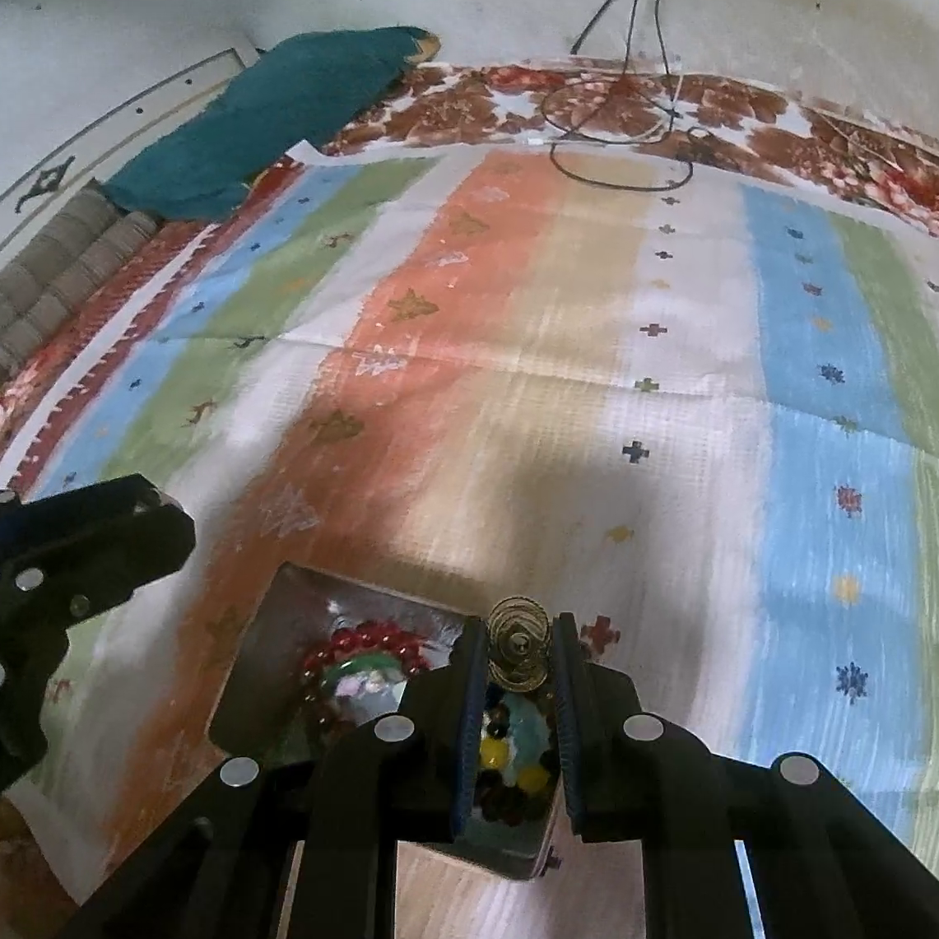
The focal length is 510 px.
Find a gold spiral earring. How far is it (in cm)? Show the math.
Location: (519, 639)
Edge pixels: (515, 692), (520, 596)
Span in the image = sqrt((520 - 515)**2 + (692 - 596)**2) = 96 px
True span ~ 2.3 cm
Depth = focal length * true span / span in the image = 510 * 2.3 / 96 = 12.2 cm
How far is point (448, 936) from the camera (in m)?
0.165
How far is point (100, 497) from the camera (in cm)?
9.8
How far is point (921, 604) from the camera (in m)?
0.234
